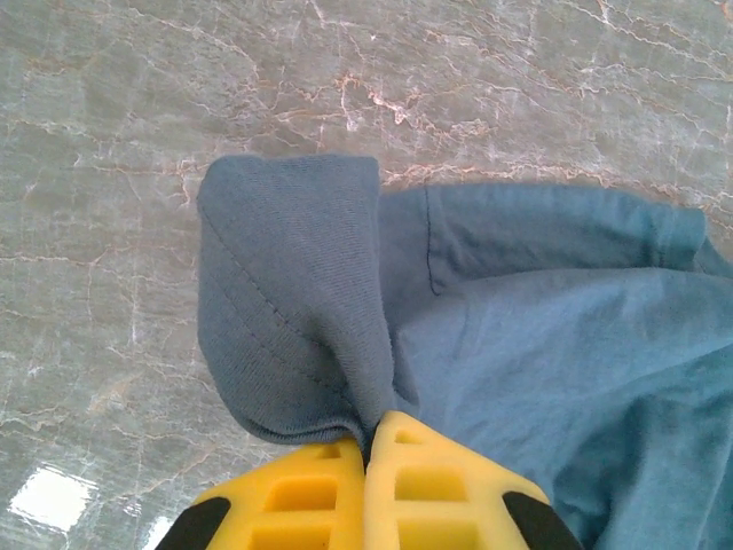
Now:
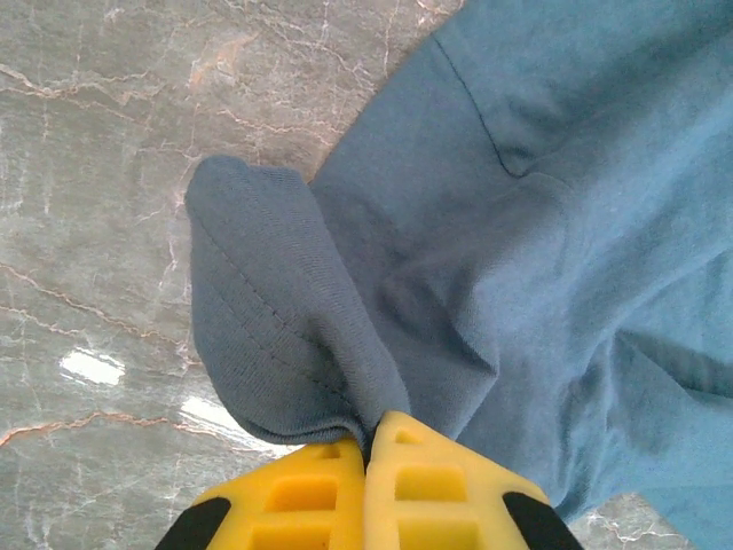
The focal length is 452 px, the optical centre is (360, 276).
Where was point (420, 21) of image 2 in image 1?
hidden
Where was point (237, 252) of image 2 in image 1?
moved
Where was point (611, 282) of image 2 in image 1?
hidden
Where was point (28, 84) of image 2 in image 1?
out of view
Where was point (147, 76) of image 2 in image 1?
[56, 409]
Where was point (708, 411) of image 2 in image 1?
out of view
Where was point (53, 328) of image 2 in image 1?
out of view
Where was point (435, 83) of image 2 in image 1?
hidden
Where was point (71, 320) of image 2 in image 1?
out of view
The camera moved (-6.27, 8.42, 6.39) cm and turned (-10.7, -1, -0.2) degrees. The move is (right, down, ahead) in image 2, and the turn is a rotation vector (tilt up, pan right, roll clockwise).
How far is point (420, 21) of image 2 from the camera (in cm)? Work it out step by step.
Same point in image 1: hidden, so can't triangulate
Estimated depth ≈ 15.5 cm
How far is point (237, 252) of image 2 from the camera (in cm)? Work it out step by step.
Same point in image 1: it moved, so can't triangulate
Estimated depth ≈ 11.4 cm
